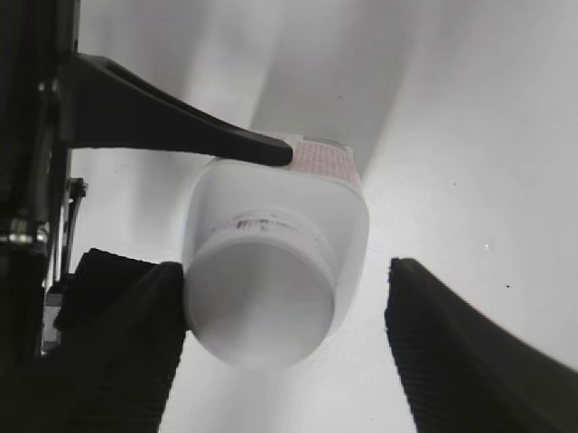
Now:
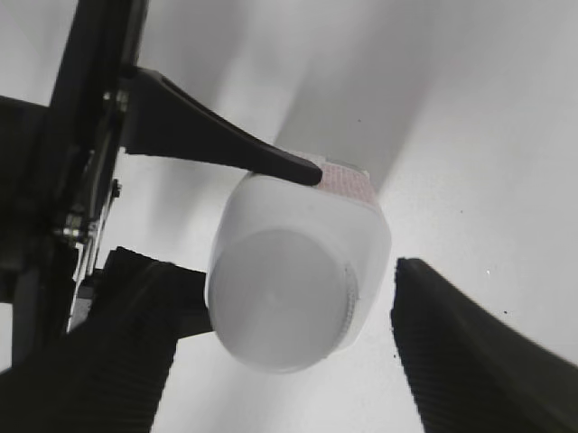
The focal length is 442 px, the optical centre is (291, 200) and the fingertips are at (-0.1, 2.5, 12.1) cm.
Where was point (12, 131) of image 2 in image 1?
out of view
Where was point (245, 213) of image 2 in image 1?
[212, 201]
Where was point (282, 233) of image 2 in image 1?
[253, 221]
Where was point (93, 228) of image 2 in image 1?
[42, 232]
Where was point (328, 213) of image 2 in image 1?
[301, 194]
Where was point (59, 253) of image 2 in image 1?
[18, 260]
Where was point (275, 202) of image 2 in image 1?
[243, 187]
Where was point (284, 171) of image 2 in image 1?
[251, 154]
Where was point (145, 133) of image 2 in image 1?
[88, 123]
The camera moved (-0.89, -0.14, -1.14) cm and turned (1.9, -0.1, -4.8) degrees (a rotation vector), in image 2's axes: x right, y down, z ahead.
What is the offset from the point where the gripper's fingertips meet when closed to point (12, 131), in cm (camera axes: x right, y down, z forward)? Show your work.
Match in image 1: out of view, so can't triangulate
Depth by eye ≈ 12.8 cm
Right of the camera = (x - centre x) · depth / focal length = (12 - 291) · 12.8 / 442 = -8.1 cm
Down from the camera = (y - centre y) · depth / focal length = (131 - 200) · 12.8 / 442 = -2.0 cm
From the fingertips = (right, down, depth) - fingertips = (-8.1, -2.0, 12.8) - (-0.1, 2.5, 12.1) = (-8.0, -4.5, 0.7) cm
Is that point where the fingertips would close? no
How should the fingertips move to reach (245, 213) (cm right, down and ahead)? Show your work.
Match in image 1: (212, 201)
Lens distortion: small
With the camera's turn undone = (212, 201) rotated by (-1.9, 0.1, 4.8) degrees = (212, 209)
Parallax in x = 212 - 245 = -33 px
Pixels from centre = 212 - 291 = -79 px
Depth = (focal length · move right - pixels from centre · move ahead) / parallax = (442 · (-0.89) - (-79) · (-1.14)) / (-33) = (-393.38 - 90.06) / (-33) = -483.44 / (-33) = 14.6 cm
Right of the camera = (x - centre x) · depth / focal length = (245 - 291) · 14.6 / 442 = -1.5 cm
Down from the camera = (y - centre y) · depth / focal length = (213 - 200) · 14.6 / 442 = 0.4 cm
From the fingertips = (right, down, depth) - fingertips = (-1.5, 0.4, 14.6) - (-0.1, 2.5, 12.1) = (-1.4, -2.1, 2.5) cm
Is that point where the fingertips would close? no
